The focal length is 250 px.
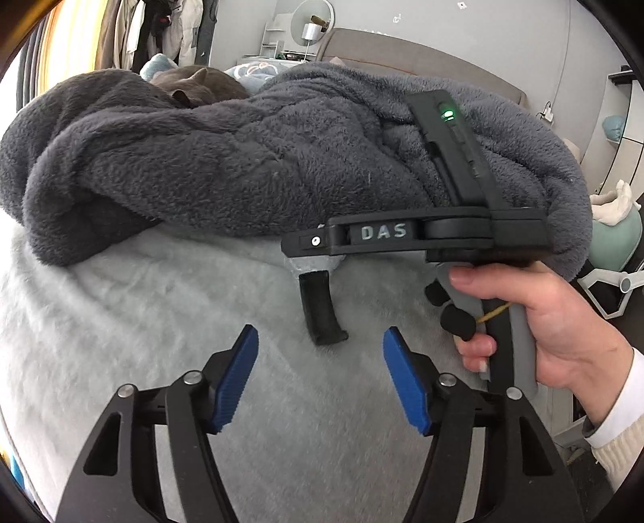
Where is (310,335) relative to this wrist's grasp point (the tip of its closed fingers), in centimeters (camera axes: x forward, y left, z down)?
(2.6, 0.6, 1.0)

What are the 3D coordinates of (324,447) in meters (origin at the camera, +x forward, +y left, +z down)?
(0.102, -0.002, 0.092)

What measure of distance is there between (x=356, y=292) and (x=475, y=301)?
92 mm

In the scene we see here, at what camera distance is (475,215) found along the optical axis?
92 millimetres

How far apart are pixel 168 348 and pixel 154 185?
0.365 feet

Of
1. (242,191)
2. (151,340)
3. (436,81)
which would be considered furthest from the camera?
(436,81)

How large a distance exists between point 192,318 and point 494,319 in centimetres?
19.5

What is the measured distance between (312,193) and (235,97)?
1.112ft

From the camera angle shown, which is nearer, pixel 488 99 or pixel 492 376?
pixel 492 376

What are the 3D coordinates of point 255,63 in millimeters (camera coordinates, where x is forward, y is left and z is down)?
(600, 217, -680)

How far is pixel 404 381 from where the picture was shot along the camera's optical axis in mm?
84

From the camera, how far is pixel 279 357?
0.462 feet

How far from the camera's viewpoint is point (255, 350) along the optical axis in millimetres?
110

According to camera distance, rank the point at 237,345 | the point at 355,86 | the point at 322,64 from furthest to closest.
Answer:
the point at 322,64
the point at 355,86
the point at 237,345

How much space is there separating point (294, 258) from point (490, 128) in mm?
267

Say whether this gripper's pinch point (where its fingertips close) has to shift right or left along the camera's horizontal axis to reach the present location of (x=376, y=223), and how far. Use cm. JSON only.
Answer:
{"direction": "right", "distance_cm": 2.7}

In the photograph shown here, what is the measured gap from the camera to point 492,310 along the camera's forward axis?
0.414 feet

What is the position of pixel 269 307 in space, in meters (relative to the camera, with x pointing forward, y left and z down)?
(0.168, 0.035, 0.028)

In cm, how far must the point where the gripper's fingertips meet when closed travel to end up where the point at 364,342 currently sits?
4.4

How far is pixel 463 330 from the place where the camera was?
0.137m

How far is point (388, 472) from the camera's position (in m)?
0.093

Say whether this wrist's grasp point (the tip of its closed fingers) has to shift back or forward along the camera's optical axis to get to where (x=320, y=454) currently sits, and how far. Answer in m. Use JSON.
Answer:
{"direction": "back", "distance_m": 0.032}

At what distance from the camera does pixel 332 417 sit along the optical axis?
0.116 metres

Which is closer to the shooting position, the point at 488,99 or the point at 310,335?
the point at 310,335

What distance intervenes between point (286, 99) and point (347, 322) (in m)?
0.271

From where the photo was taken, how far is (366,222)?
0.117 meters

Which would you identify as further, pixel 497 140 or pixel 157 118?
pixel 497 140
